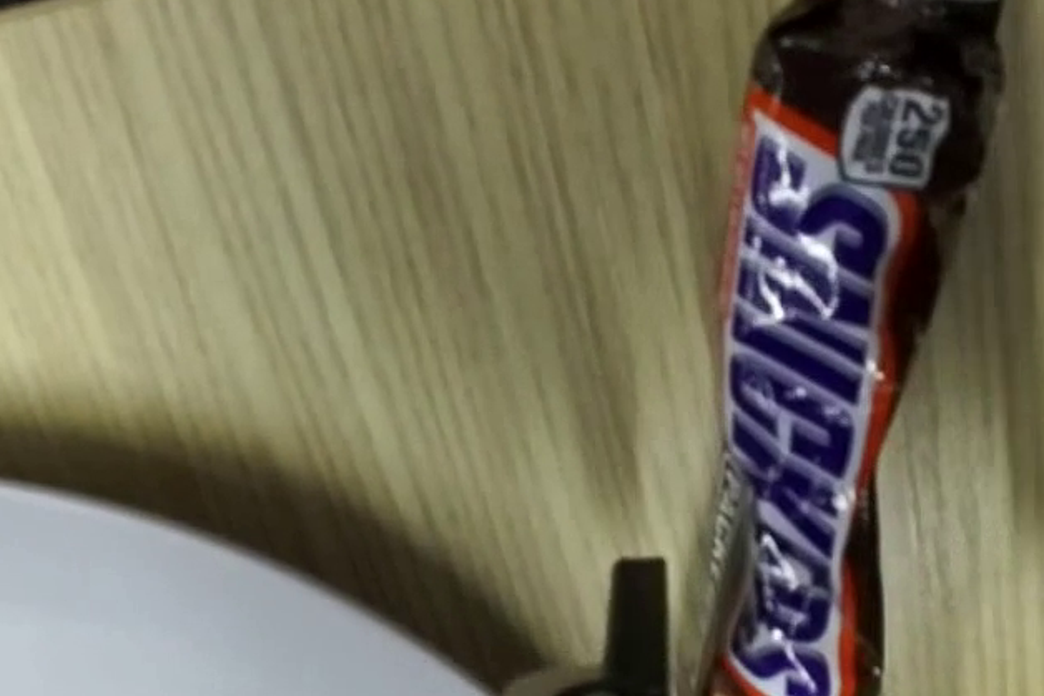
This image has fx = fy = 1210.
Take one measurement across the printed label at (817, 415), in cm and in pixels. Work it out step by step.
True span ≈ 2.1 cm
Edges: (725, 405), (884, 423)
Apparent span = √((884 - 725)² + (423 - 405)²) = 160 px
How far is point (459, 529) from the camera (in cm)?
19.2
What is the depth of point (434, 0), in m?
0.161
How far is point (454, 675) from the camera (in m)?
0.189
